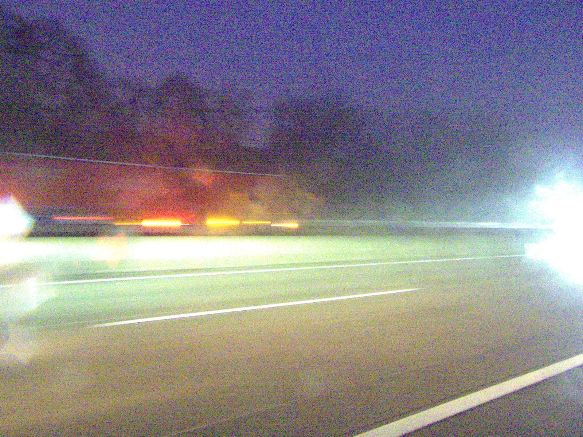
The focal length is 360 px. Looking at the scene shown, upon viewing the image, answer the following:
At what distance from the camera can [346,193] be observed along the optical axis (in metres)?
52.2

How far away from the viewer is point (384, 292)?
7434 millimetres

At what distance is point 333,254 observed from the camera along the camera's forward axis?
44.0 feet

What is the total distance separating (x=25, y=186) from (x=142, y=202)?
18.7ft

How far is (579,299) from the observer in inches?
278

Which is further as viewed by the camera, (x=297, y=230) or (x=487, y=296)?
(x=297, y=230)

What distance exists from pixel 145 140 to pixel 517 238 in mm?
46630

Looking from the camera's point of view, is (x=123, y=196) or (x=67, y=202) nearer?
(x=67, y=202)

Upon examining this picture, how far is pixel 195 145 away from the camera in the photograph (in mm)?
54145

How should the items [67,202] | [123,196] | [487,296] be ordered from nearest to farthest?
[487,296]
[67,202]
[123,196]

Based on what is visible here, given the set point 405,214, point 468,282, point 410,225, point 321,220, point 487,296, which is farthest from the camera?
point 405,214

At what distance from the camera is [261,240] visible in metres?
12.1

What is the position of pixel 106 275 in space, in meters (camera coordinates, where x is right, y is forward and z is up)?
(-4.48, 8.65, -1.31)

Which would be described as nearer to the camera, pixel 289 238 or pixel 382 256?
pixel 289 238

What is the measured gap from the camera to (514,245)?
64.7ft

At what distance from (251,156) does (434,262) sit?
1911 inches

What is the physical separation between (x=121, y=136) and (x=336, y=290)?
4953 centimetres

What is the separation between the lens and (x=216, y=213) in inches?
937

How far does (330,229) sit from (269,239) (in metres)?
4.27

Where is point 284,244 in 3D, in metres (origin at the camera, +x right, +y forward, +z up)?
(-0.26, 12.52, -0.88)

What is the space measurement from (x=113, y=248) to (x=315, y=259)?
658 centimetres

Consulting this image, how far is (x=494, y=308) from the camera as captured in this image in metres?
6.24

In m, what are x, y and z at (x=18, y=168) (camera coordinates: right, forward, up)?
(-14.01, 18.45, 2.47)
